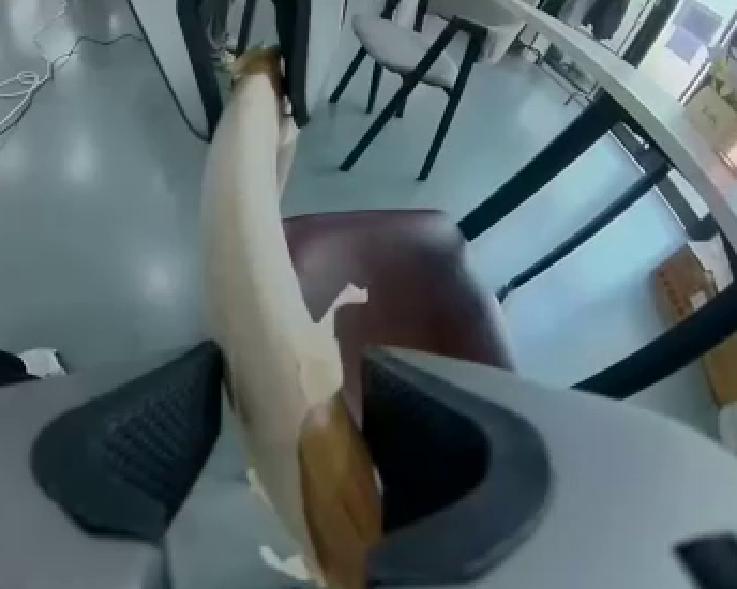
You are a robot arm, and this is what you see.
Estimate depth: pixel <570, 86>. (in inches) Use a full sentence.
Relative to the camera, pixel <570, 86> sits at a depth of 116.4 in.

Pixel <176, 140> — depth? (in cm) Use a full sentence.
From the viewpoint of this photo, pixel <176, 140> is 90.5 cm away.

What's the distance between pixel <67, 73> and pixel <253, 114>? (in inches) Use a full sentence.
The vector from pixel <67, 73> to pixel <253, 114> has a length of 65.1 in.

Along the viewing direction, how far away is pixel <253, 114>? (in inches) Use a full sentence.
Seen from the camera, pixel <253, 114> lies at a depth of 4.5 in.

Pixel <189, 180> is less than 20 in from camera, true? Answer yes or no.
no

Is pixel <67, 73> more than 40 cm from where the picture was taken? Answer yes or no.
yes

